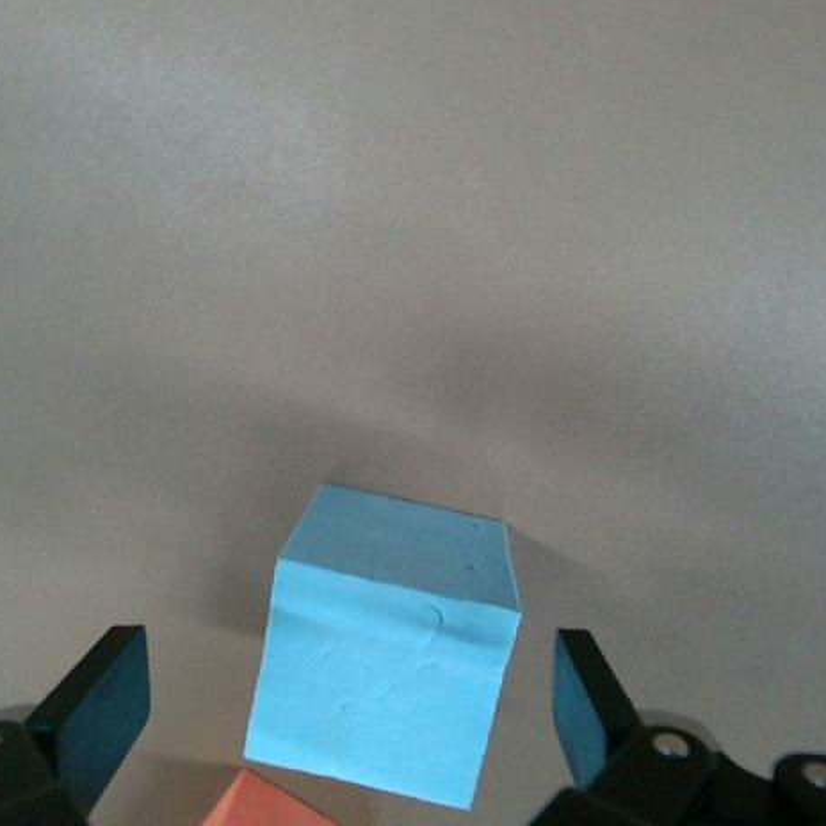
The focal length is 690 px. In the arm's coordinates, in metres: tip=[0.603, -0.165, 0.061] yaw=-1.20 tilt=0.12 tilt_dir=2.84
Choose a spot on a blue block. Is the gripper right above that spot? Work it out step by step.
Blue block: at (394, 604)
Spot straight below the gripper: (354, 649)
Error right in the image ≈ 0.010 m
Error up in the image ≈ 0.013 m
Image right, in the arm's axes = (cos(yaw), sin(yaw)) = (cos(-1.20), sin(-1.20)) = (0.362, -0.932)
Image up, in the arm's axes = (-sin(yaw), cos(yaw)) = (0.932, 0.362)
Move = error right × image right + error up × image up = 0.010 × (0.362, -0.932) + 0.013 × (0.932, 0.362) = (0.016, -0.005) m
New position = tip + move = (0.603, -0.165) + (0.016, -0.005) = (0.619, -0.170) m
Length of the move = √(0.016² + (-0.005)²) = 0.017 m
Lined up (within 0.02 m)? 0.017 < 0.02, so yes
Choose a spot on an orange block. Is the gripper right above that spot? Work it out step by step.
Orange block: at (251, 800)
Spot straight below the gripper: (354, 649)
Error right in the image ≈ -0.046 m
Error up in the image ≈ -0.088 m
Image right, in the arm's axes = (cos(yaw), sin(yaw)) = (cos(-1.20), sin(-1.20)) = (0.362, -0.932)
Image up, in the arm's axes = (-sin(yaw), cos(yaw)) = (0.932, 0.362)
Move = error right × image right + error up × image up = -0.046 × (0.362, -0.932) + (-0.088) × (0.932, 0.362) = (-0.099, 0.011) m
New position = tip + move = (0.603, -0.165) + (-0.099, 0.011) = (0.504, -0.154) m
Length of the move = √((-0.099)² + 0.011²) = 0.100 m
Lined up (within 0.02 m)? 0.100 ≥ 0.02, so no
